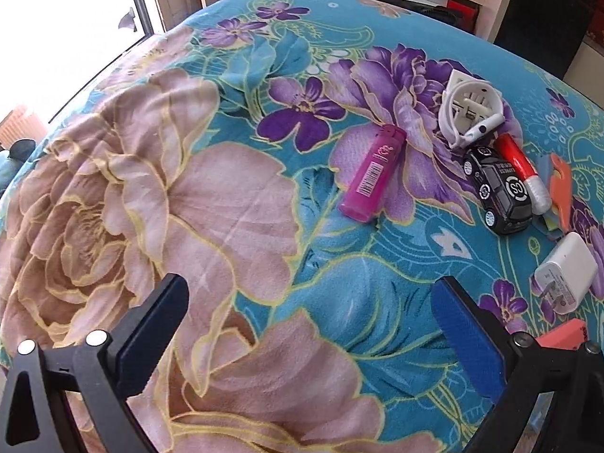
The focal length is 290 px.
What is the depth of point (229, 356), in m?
0.127
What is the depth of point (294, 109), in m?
0.216
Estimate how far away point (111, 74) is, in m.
0.249
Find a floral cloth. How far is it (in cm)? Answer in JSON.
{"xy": [211, 161], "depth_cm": 18.9}
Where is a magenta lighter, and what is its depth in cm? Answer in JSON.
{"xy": [361, 199], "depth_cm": 16.8}
